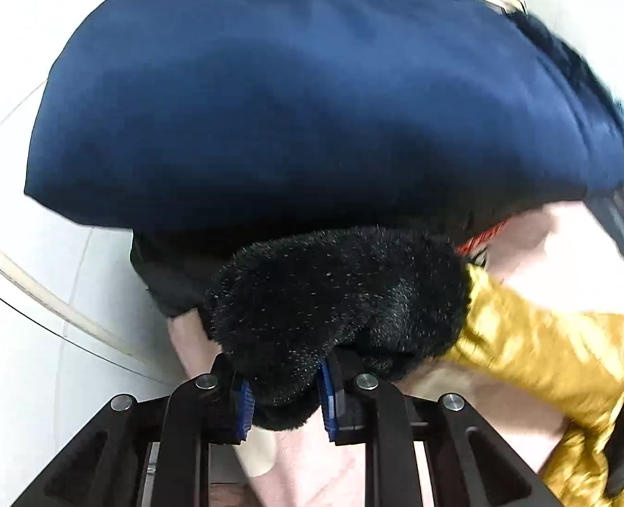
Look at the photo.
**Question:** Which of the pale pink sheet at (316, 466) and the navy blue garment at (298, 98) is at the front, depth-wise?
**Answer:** The navy blue garment.

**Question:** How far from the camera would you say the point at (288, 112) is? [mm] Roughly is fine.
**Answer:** 76 mm.

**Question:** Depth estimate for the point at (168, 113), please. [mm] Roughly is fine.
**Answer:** 70 mm.

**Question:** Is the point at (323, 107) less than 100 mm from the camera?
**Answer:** Yep.

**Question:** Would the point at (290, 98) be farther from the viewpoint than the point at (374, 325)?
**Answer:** Nope.

